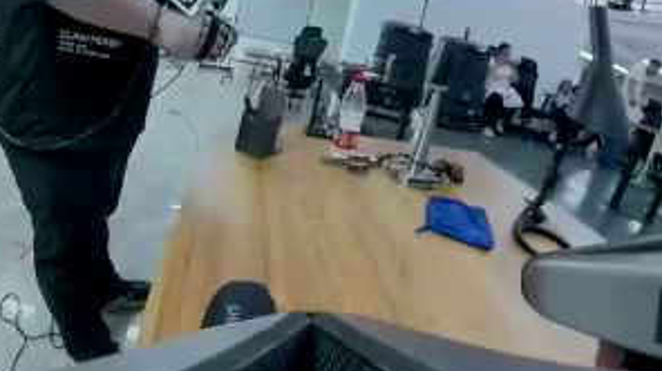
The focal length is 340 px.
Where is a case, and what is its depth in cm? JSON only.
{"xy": [238, 305], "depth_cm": 31.7}
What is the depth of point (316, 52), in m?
4.186
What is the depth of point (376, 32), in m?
3.349
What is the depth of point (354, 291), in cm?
44.1
